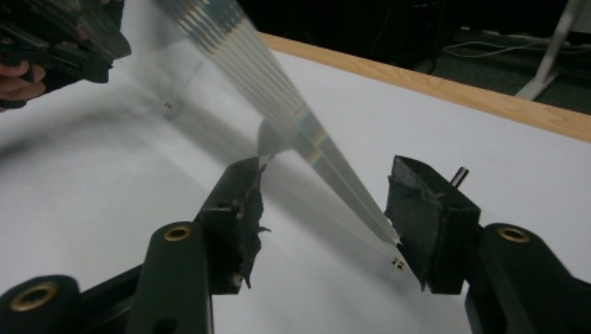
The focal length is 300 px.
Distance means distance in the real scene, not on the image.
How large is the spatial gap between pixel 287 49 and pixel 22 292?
51.4cm

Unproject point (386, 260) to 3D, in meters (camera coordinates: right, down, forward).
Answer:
(0.058, 0.060, 0.191)

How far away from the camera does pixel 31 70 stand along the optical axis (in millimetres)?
291

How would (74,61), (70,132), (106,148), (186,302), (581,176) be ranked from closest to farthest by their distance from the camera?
(186,302), (581,176), (74,61), (106,148), (70,132)

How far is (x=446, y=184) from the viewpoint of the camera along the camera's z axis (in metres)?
0.08

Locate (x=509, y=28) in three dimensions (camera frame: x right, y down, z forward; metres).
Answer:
(1.203, -0.777, 1.687)

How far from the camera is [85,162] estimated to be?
1.041 feet

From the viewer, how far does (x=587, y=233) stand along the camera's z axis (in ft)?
0.61

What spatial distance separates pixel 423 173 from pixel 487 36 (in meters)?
2.18

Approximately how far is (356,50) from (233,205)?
5.542 feet

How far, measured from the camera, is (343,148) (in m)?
0.28

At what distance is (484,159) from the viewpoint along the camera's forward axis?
0.24m

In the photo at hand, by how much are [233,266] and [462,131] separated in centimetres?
26.3

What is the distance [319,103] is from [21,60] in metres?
0.28

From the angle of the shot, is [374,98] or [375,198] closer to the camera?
[375,198]

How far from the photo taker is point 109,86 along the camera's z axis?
45.4 cm

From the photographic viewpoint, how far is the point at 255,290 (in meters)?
0.19

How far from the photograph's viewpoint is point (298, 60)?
0.43 metres

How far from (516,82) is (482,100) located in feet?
4.73

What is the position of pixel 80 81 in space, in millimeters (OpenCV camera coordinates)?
(-349, -139, 488)

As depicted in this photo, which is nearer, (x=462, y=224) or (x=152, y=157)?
(x=462, y=224)

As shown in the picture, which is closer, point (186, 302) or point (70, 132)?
point (186, 302)

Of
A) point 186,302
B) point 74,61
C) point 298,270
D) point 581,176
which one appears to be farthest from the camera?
point 74,61
